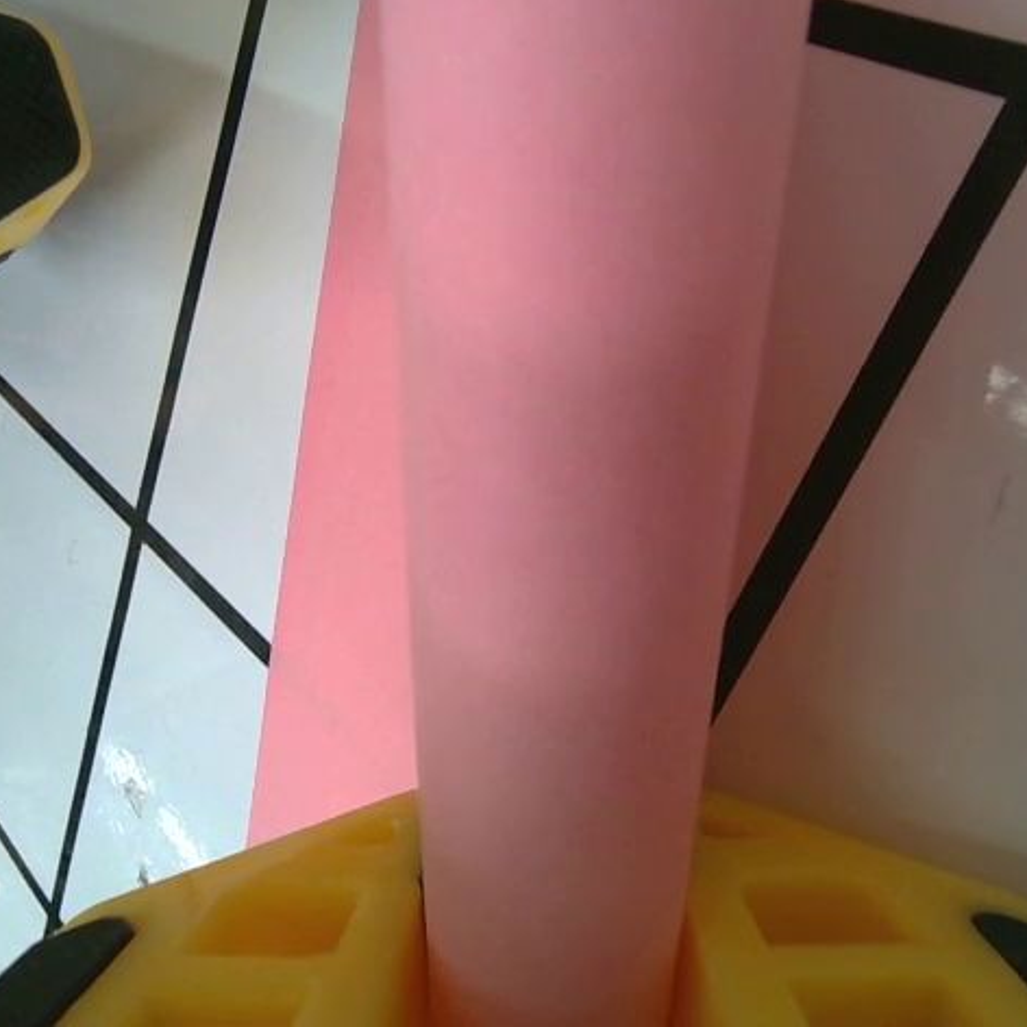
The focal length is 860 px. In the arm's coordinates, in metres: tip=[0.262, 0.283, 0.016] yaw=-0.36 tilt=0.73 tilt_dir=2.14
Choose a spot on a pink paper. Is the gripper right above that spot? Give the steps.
Pink paper: at (586, 135)
Where the gripper would land: (585, 808)
Error right in the picture ≈ 0.031 m
Error up in the picture ≈ 0.054 m
Picture right, in the arm's axes = (cos(yaw), sin(yaw)) = (cos(-0.36), sin(-0.36)) = (0.936, -0.352)
Picture up, in the arm's axes = (-sin(yaw), cos(yaw)) = (0.352, 0.936)
Move = error right × picture right + error up × picture up = 0.031 × (0.936, -0.352) + 0.054 × (0.352, 0.936) = (0.048, 0.040) m
Goal = tip + move = (0.262, 0.283) + (0.048, 0.040) = (0.310, 0.323) m
Length of the move = √(0.048² + 0.040²) = 0.062 m
Lined up (within 0.02 m)? 0.062 ≥ 0.02, so no
